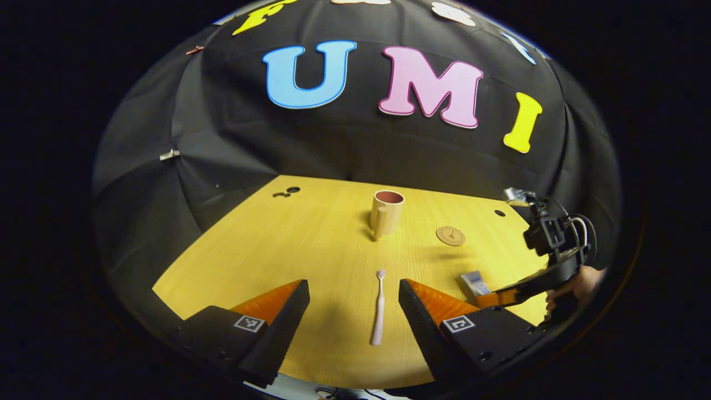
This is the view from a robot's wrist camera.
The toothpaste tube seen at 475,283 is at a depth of 27.0 cm.
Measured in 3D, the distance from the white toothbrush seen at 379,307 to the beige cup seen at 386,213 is 22.2 cm.
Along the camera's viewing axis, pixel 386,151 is 60.5 cm out.
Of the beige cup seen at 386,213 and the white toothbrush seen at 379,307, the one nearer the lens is the white toothbrush.
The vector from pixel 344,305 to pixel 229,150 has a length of 74.2 cm.
